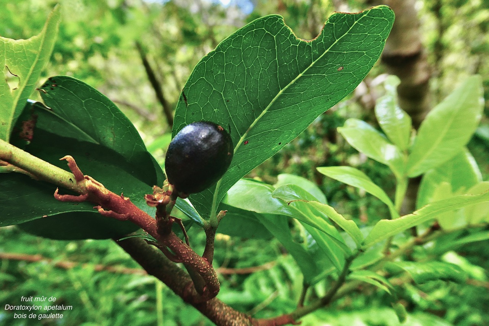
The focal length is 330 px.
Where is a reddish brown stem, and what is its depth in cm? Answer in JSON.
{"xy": [149, 226], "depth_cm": 7.2}
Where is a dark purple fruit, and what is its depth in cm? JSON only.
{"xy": [198, 156], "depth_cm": 6.6}
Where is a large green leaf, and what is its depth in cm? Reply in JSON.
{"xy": [276, 84], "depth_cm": 7.6}
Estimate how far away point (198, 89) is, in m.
0.077
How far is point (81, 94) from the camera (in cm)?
8.5
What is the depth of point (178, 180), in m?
0.067
